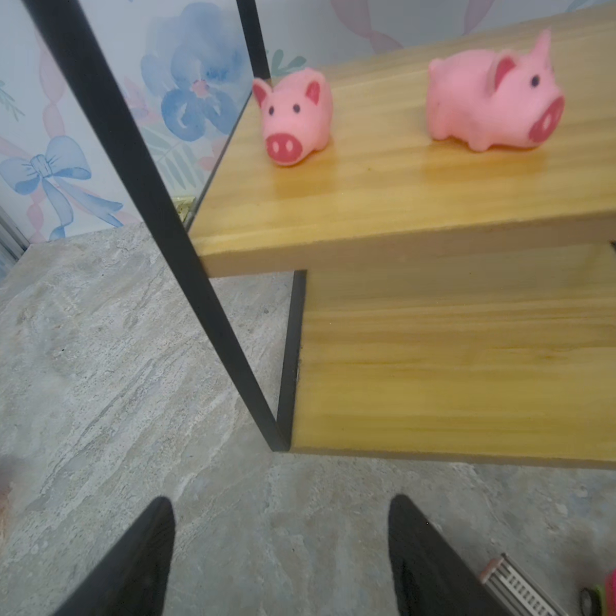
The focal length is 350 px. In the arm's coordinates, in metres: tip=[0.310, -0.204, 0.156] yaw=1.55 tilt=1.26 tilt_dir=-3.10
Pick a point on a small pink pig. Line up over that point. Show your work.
Small pink pig: at (495, 99)
Spot straight below the gripper: (330, 603)
Offset right in the picture ≈ 0.087 m
Offset up in the picture ≈ 0.100 m
Picture right, in the arm's axes = (cos(yaw), sin(yaw)) = (cos(1.55), sin(1.55)) = (0.021, 1.000)
Picture up, in the arm's axes = (-sin(yaw), cos(yaw)) = (-1.000, 0.021)
Move = offset right × picture right + offset up × picture up = 0.087 × (0.021, 1.000) + 0.100 × (-1.000, 0.021) = (-0.098, 0.089) m
Target = tip + move = (0.310, -0.204) + (-0.098, 0.089) = (0.212, -0.115) m
Distance to move = √((-0.098)² + 0.089²) = 0.132 m
Already lined up (within 0.02 m)? 0.132 ≥ 0.02, so no
